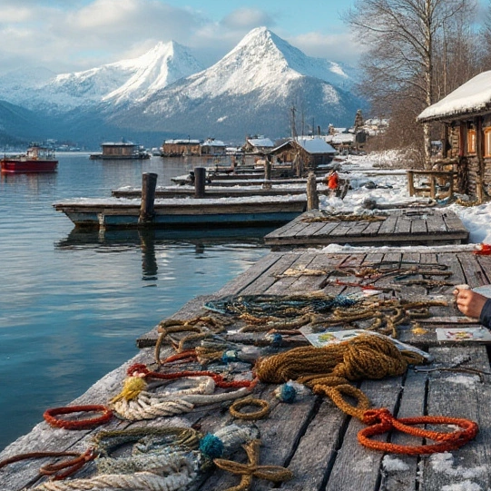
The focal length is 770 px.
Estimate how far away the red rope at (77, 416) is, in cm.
384.2
